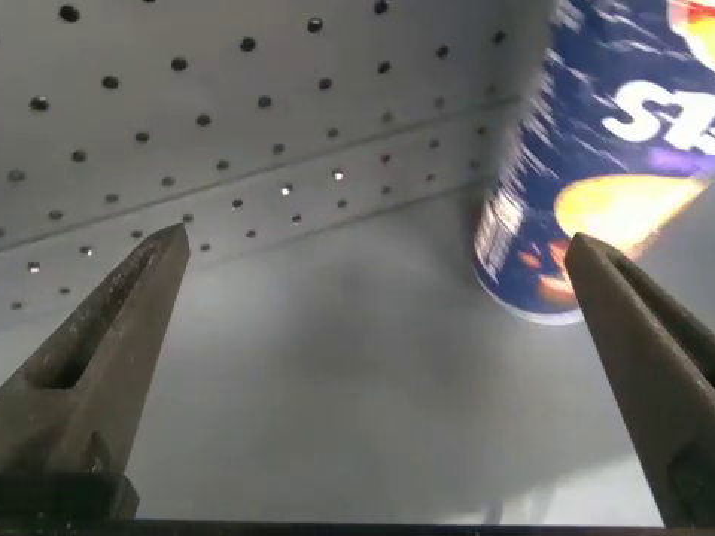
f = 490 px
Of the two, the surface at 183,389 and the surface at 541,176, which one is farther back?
surface at 183,389
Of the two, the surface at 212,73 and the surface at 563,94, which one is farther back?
surface at 212,73
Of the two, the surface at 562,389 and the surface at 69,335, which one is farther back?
surface at 562,389
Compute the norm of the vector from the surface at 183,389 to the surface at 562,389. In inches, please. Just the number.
6.5
